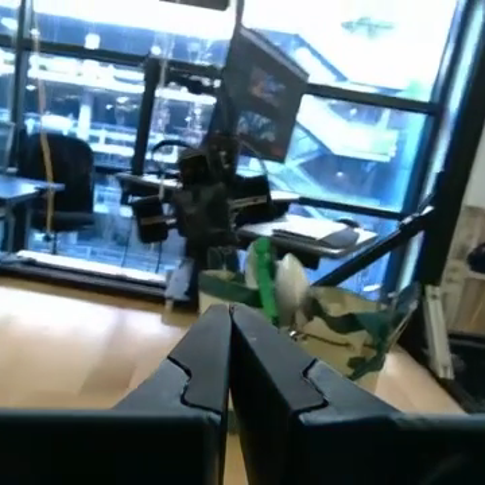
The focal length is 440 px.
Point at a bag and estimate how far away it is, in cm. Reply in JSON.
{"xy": [349, 330], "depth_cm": 41.2}
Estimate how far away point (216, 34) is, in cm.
318.9
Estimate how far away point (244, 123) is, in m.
1.43
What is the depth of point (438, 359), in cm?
65.7
